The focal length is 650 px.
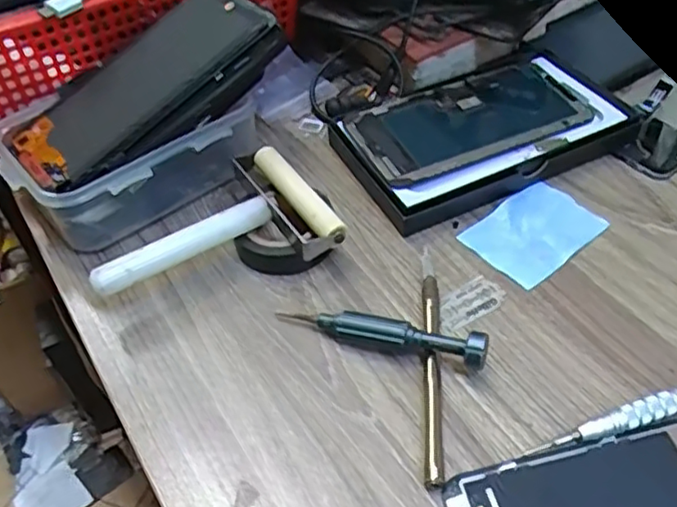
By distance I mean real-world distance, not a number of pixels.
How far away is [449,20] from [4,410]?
3.413 feet

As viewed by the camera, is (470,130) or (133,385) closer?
(133,385)

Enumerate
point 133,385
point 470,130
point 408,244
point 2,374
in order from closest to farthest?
point 133,385 < point 408,244 < point 470,130 < point 2,374

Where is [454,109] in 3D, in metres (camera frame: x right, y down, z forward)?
(0.076, -0.094, 0.421)

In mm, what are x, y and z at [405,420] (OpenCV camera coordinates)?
(31, 77, 297)

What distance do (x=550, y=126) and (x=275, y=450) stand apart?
262 mm

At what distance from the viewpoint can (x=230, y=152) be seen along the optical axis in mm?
390

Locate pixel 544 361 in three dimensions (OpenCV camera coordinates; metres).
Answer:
(0.101, 0.053, 0.317)

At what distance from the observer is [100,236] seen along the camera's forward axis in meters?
0.37

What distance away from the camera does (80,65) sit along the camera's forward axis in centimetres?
40.6

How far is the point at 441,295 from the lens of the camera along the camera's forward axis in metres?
0.34

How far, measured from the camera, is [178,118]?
0.35 m

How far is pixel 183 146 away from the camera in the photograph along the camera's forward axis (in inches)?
14.35

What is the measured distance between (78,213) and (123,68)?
94 millimetres

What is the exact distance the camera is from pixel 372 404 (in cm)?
30.3

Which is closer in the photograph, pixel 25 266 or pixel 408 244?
pixel 408 244

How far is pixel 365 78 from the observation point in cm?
46.8

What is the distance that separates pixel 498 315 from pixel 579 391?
0.180 ft

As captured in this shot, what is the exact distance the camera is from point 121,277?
12.72 inches

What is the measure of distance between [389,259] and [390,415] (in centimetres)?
9.3

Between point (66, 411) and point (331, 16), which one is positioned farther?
point (66, 411)

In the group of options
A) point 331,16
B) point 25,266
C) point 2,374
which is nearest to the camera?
point 331,16

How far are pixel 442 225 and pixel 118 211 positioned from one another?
183 millimetres
